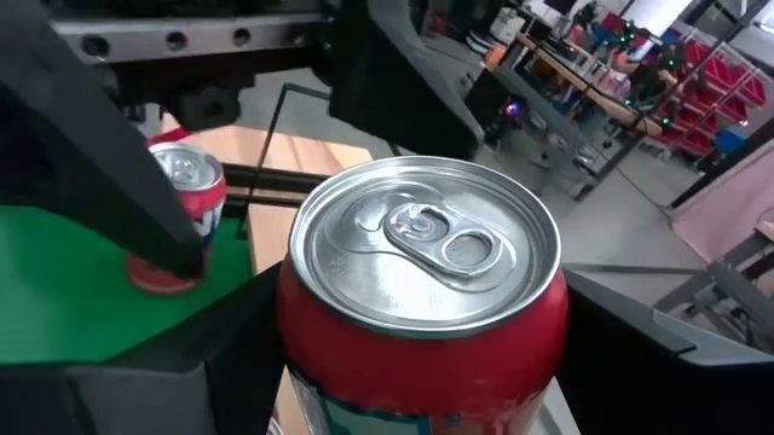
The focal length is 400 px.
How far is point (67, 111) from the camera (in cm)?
6.6
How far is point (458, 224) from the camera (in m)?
0.081
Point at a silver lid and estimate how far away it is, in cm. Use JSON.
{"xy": [426, 236], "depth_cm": 7.9}
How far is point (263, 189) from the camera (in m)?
0.473
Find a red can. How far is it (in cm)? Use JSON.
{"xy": [423, 294], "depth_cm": 6.9}
